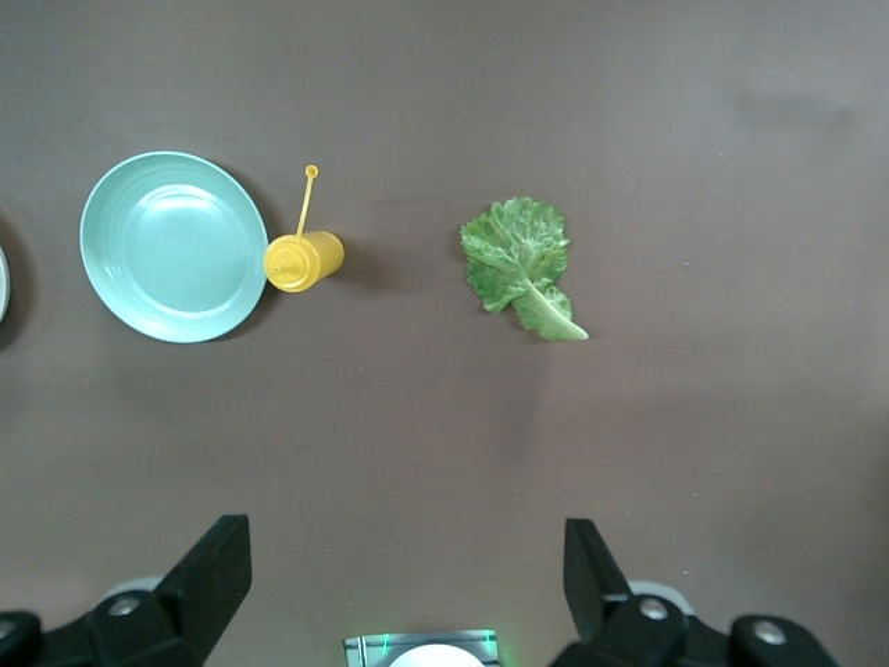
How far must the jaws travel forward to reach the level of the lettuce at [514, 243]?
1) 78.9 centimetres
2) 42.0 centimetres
2
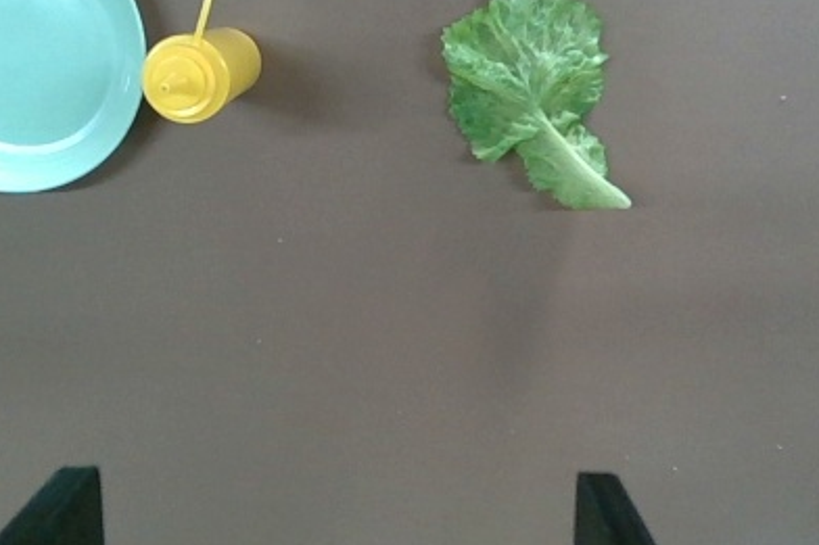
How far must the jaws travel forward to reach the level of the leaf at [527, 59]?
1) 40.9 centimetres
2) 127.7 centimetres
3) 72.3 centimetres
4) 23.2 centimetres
1
